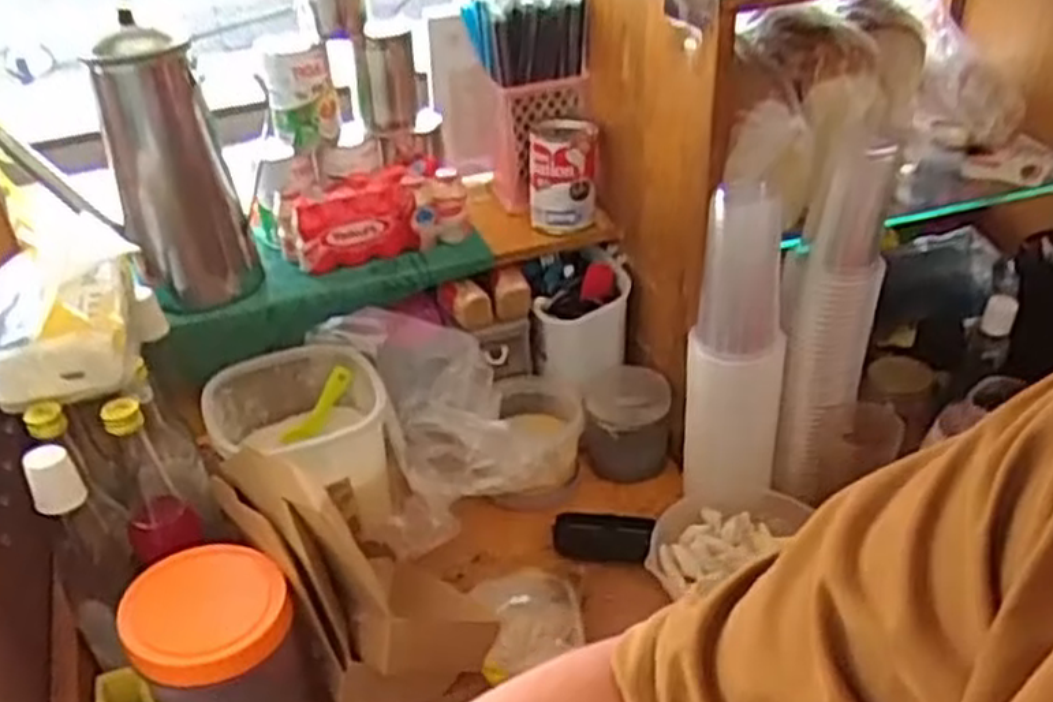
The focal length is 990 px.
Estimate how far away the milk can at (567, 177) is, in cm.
108.7
